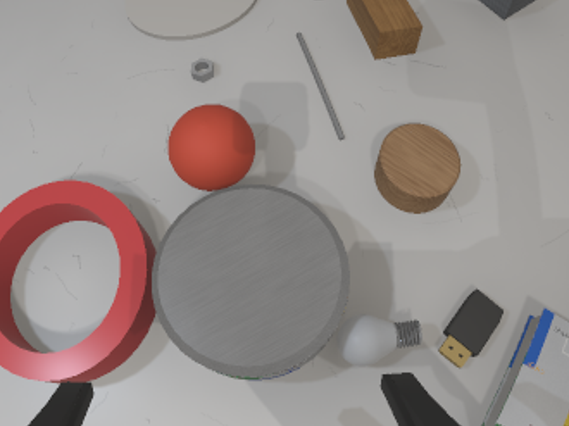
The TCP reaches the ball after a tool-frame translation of ten millimetres left, forty-five millimetres up and one hundred sixteen millimetres forward.
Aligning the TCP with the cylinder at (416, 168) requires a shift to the right.
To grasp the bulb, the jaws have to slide right.
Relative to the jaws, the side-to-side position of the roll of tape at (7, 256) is one hundred twenty-three millimetres left.
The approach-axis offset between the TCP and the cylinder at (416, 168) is one hundred sixteen millimetres.
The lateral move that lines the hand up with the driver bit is fifty-one millimetres right.
